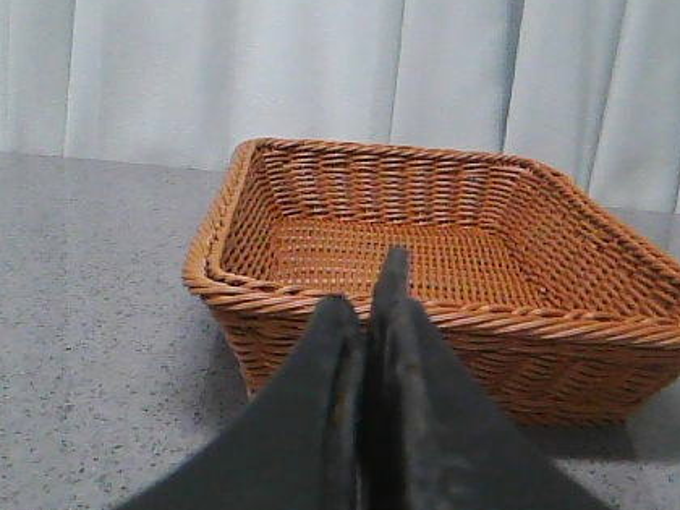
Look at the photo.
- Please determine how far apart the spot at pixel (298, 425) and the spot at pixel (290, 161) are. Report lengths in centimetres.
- 53.9 centimetres
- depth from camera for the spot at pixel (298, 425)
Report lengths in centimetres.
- 8.4 centimetres
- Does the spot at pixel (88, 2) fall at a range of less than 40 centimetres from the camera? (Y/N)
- N
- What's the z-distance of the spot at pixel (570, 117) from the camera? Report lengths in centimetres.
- 78.0 centimetres
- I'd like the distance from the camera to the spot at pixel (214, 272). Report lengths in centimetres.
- 32.4 centimetres
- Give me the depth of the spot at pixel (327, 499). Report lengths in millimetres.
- 71 millimetres
